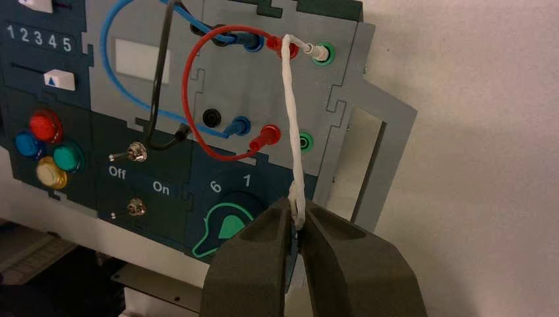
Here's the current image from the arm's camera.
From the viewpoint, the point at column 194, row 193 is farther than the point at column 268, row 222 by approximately 0.129 metres.
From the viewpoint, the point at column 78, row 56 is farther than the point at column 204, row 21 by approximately 0.039 metres.
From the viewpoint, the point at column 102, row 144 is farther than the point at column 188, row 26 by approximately 0.055 metres.
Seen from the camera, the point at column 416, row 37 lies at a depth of 0.228 metres.
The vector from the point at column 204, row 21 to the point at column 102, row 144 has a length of 0.145 metres.
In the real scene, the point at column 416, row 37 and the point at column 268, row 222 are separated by 0.210 metres, point to point.
